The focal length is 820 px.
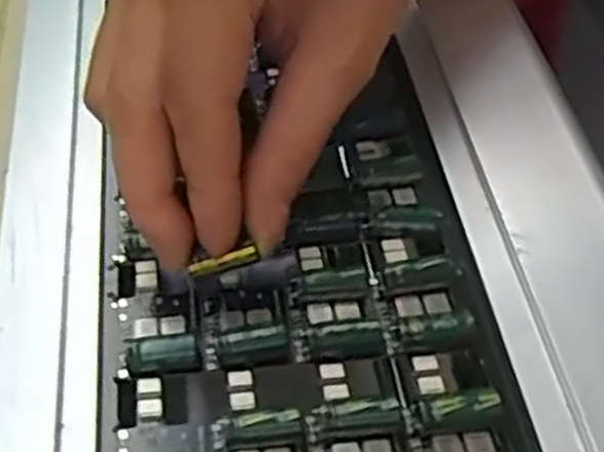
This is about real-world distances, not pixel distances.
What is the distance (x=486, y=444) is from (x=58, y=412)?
0.112 meters

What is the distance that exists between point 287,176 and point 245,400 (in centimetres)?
6.3

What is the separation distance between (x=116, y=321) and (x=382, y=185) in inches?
3.78

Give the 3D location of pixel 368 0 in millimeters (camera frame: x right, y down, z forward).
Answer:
(18, -63, 232)

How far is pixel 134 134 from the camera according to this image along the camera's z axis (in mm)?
221

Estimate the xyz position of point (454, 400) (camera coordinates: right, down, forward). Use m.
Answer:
(0.038, 0.044, 0.225)

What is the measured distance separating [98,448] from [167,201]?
0.070 m

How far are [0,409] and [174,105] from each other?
0.095m

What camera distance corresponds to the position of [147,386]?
23.0 centimetres

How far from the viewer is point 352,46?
0.764ft

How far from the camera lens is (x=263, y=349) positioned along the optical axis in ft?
0.768

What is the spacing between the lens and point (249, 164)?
23.2 centimetres

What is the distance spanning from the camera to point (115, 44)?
0.736ft

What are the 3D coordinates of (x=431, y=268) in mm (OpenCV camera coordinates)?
(36, 12, 251)

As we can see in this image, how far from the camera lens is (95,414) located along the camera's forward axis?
22.4 cm

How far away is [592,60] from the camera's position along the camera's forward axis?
4.644ft

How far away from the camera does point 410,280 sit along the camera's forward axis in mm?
251
